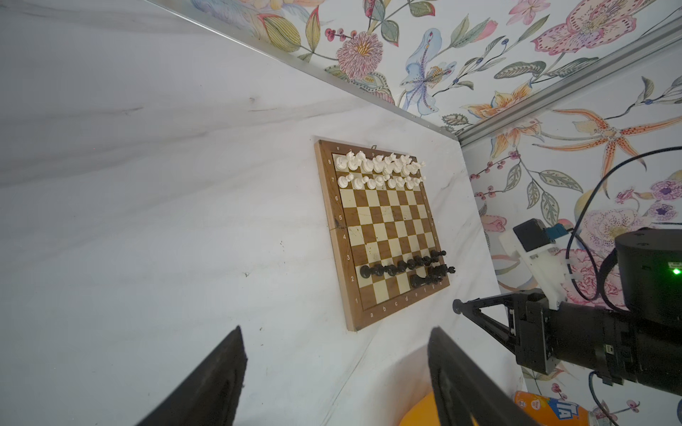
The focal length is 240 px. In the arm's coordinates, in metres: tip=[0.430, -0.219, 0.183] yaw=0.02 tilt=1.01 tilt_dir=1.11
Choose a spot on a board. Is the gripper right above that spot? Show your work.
Board: pixel (388, 221)
Spot straight below the gripper: (223, 326)
Gap right in the picture ~ 0.218 m
Gap up in the picture ~ 0.135 m
Picture right, in the arm's axes = (cos(yaw), sin(yaw)) = (cos(0.02), sin(0.02)) = (1.000, 0.020)
Picture up, in the arm's axes = (-sin(yaw), cos(yaw)) = (-0.020, 1.000)
Move = gap right * picture right + gap up * picture up = 0.218 * (1.000, 0.020) + 0.135 * (-0.020, 1.000) = (0.215, 0.139) m
Target = tip + move = (0.430, -0.219) + (0.215, 0.139) = (0.645, -0.080) m
Distance to move = sqrt(0.215**2 + 0.139**2) = 0.256 m
Lined up (within 0.02 m)? 0.256 >= 0.02, so no
